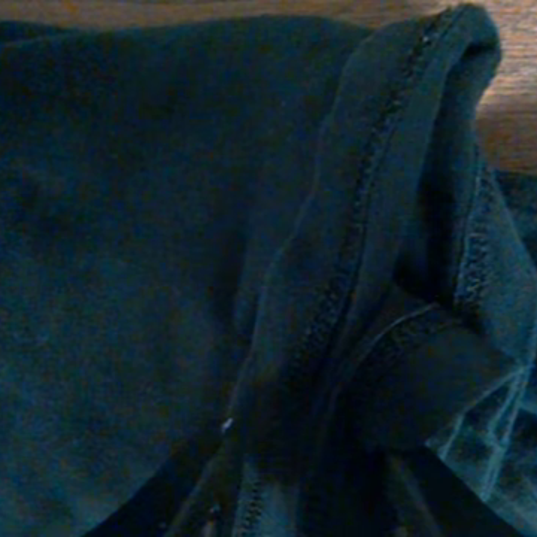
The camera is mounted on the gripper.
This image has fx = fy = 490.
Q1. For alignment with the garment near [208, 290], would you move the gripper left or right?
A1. For alignment with the garment near [208, 290], the direction of travel is left.

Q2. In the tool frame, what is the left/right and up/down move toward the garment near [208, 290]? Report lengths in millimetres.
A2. In the tool frame, pointing the fingers straight at the garment near [208, 290] calls for a shift of 20 millimetres left and 26 millimetres up.

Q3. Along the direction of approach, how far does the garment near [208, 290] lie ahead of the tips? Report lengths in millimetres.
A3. The approach depth from the fingertips to the garment near [208, 290] is about 16 millimetres.

